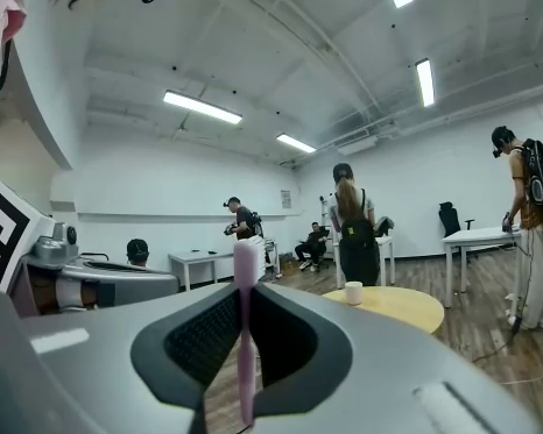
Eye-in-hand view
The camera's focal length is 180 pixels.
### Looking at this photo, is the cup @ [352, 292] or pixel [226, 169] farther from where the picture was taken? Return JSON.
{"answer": "pixel [226, 169]"}

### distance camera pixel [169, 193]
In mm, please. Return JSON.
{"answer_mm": 2977}

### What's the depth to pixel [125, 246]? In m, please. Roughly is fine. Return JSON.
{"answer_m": 2.39}

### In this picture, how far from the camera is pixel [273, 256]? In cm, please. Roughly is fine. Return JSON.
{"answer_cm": 426}

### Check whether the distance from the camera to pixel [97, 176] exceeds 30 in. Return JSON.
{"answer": true}

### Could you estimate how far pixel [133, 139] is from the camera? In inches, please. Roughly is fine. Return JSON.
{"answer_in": 99}

